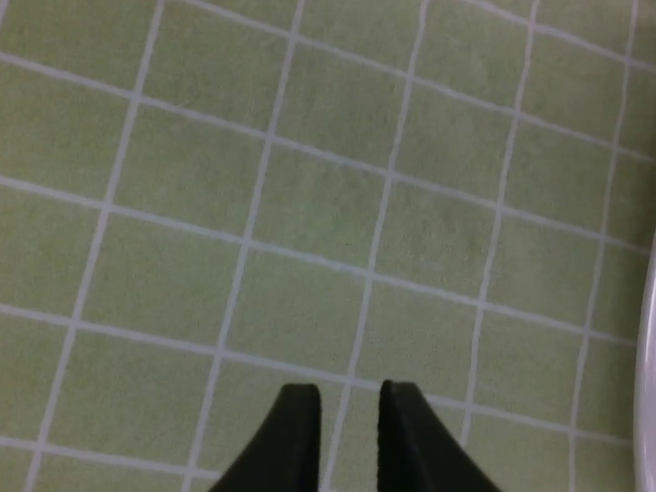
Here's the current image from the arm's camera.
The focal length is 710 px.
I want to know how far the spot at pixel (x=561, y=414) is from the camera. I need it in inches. Approximately 10.9 inches
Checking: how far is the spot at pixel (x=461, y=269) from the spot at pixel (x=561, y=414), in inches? Approximately 2.7 inches
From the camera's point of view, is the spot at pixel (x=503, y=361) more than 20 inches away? No
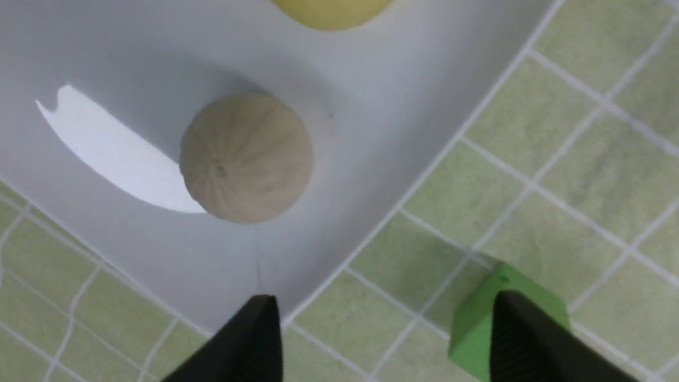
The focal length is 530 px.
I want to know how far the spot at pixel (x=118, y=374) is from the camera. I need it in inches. Approximately 11.6 inches
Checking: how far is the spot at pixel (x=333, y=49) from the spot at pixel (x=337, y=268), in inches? Approximately 3.5 inches
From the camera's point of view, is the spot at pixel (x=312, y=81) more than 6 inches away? Yes
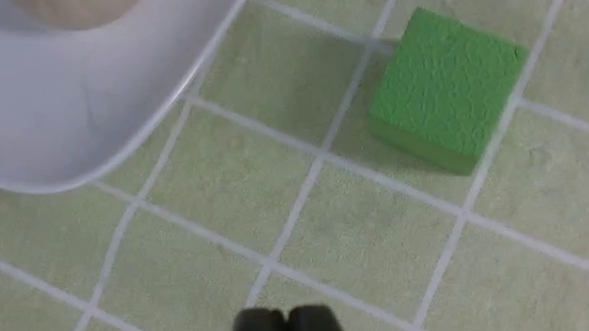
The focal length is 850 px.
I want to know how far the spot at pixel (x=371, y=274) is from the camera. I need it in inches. Approximately 10.5 inches
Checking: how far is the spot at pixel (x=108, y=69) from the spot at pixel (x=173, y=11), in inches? Approximately 1.2 inches
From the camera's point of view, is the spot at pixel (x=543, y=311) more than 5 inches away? Yes
